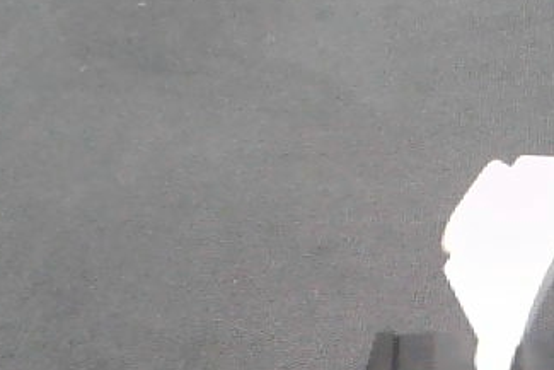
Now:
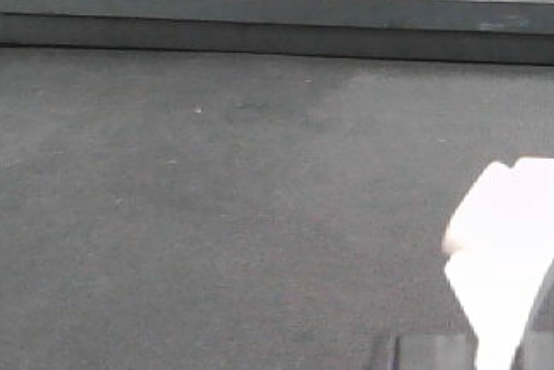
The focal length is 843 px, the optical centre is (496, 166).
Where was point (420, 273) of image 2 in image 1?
[455, 145]
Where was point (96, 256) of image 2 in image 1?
[64, 152]
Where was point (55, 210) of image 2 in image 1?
[12, 88]
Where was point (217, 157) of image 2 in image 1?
out of view
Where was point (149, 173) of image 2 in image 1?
[116, 22]
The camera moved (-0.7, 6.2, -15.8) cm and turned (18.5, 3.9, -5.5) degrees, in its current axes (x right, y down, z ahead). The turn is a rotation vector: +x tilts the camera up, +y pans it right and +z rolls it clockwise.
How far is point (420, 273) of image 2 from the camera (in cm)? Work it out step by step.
Match in image 1: (455, 145)
Lens distortion: small
Without the rotation = (455, 145) rotated by (-18.5, -3.9, 5.5) degrees = (382, 418)
Disparity in y = 418 - 273 = 145 px
Pixels from centre = 418 - 166 = 252 px
Depth = (focal length * move down - pixels from centre * move ahead) / disparity = (843 * 6.2 - 252 * (-15.8)) / 145 = (5226.6 - (-3981.6)) / 145 = 9208.2 / 145 = 63.5 cm
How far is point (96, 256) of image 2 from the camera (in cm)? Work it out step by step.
Match in image 1: (64, 152)
Lens distortion: small
Without the rotation = (64, 152) rotated by (-18.5, -3.9, 5.5) degrees = (-41, 388)
Disparity in x = -41 - 96 = -137 px
Pixels from centre = -41 - 496 = -537 px
Depth = (focal length * move right - pixels from centre * move ahead) / disparity = (843 * (-0.7) - (-537) * (-15.8)) / (-137) = (-590.1 - 8484.6) / (-137) = -9074.7 / (-137) = 66.2 cm
